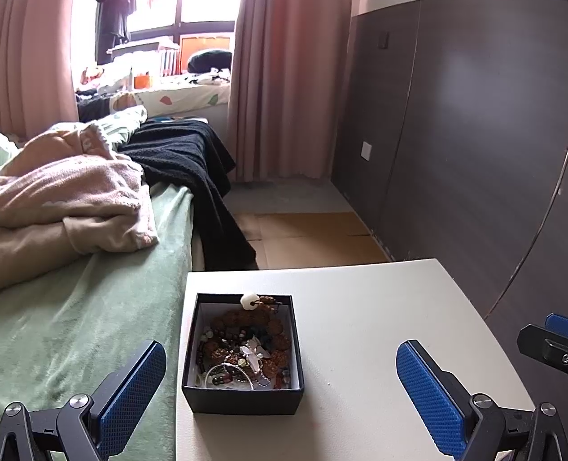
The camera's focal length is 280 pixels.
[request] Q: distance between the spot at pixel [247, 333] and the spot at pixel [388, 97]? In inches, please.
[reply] about 49.4 in
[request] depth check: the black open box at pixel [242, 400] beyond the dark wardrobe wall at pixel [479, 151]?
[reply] no
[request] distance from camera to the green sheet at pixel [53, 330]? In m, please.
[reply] about 0.259 m
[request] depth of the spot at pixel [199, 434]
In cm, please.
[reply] about 19.8 cm
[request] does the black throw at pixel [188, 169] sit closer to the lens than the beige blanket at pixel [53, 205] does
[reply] no
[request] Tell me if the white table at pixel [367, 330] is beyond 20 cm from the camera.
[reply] yes
